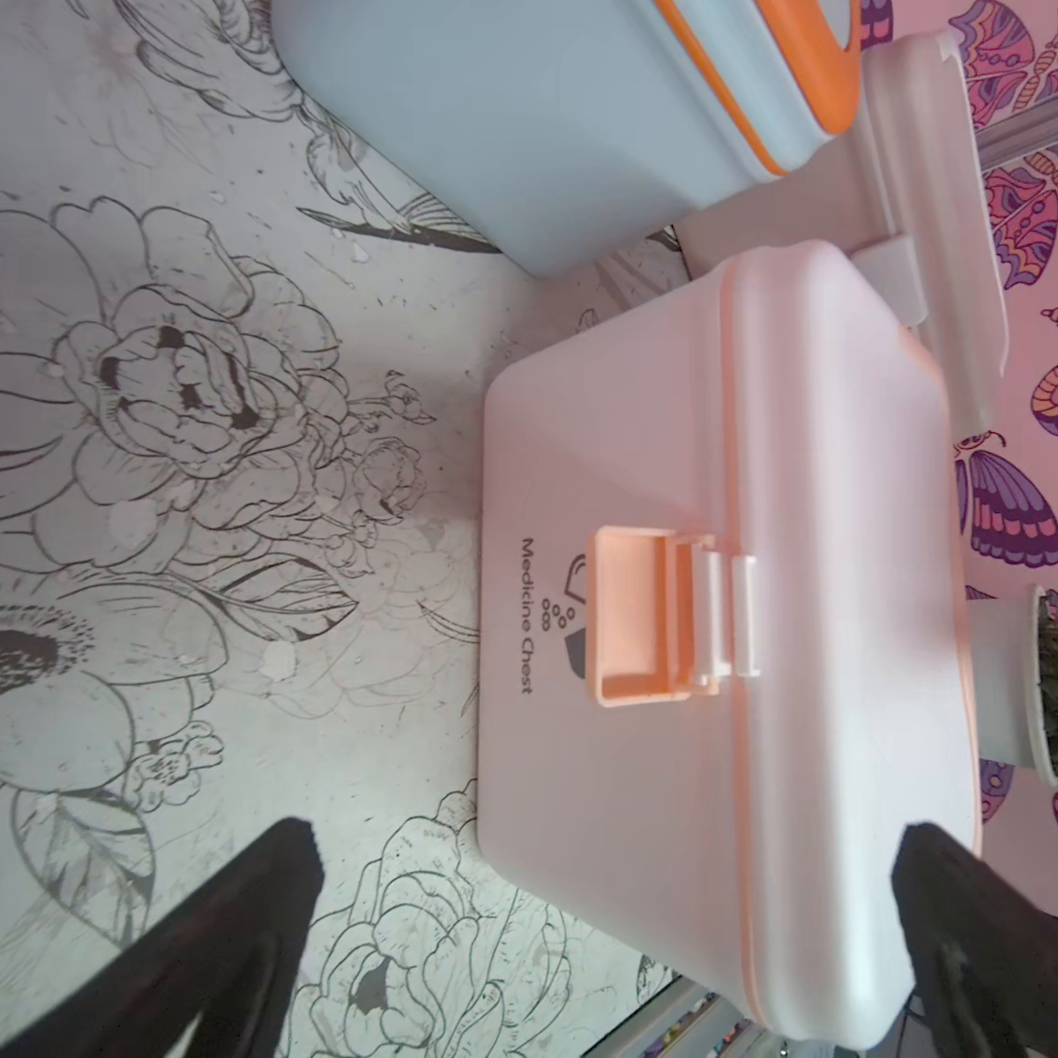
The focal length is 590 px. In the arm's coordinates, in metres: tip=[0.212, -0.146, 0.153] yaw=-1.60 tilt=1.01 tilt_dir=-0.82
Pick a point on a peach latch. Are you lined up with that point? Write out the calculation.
Peach latch: at (671, 611)
Going straight down, the gripper lands at: (271, 743)
Gap right in the image ≈ 0.063 m
Gap up in the image ≈ 0.038 m
Image right, in the arm's axes = (cos(yaw), sin(yaw)) = (cos(-1.60), sin(-1.60)) = (-0.029, -1.000)
Image up, in the arm's axes = (-sin(yaw), cos(yaw)) = (1.000, -0.029)
Move = gap right * image right + gap up * image up = 0.063 * (-0.029, -1.000) + 0.038 * (1.000, -0.029) = (0.036, -0.064) m
Target = tip + move = (0.212, -0.146) + (0.036, -0.064) = (0.248, -0.210) m
Distance to move = sqrt(0.036^2 + (-0.064)^2) = 0.073 m
Lined up (within 0.02 m)? 0.073 >= 0.02, so no
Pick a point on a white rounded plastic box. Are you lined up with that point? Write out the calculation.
White rounded plastic box: at (730, 674)
Going straight down, the gripper lands at: (271, 743)
Gap right in the image ≈ 0.073 m
Gap up in the image ≈ 0.021 m
Image right, in the arm's axes = (cos(yaw), sin(yaw)) = (cos(-1.60), sin(-1.60)) = (-0.029, -1.000)
Image up, in the arm's axes = (-sin(yaw), cos(yaw)) = (1.000, -0.029)
Move = gap right * image right + gap up * image up = 0.073 * (-0.029, -1.000) + 0.021 * (1.000, -0.029) = (0.019, -0.074) m
Target = tip + move = (0.212, -0.146) + (0.019, -0.074) = (0.231, -0.220) m
Distance to move = sqrt(0.019^2 + (-0.074)^2) = 0.076 m
Lined up (within 0.02 m)? 0.076 >= 0.02, so no
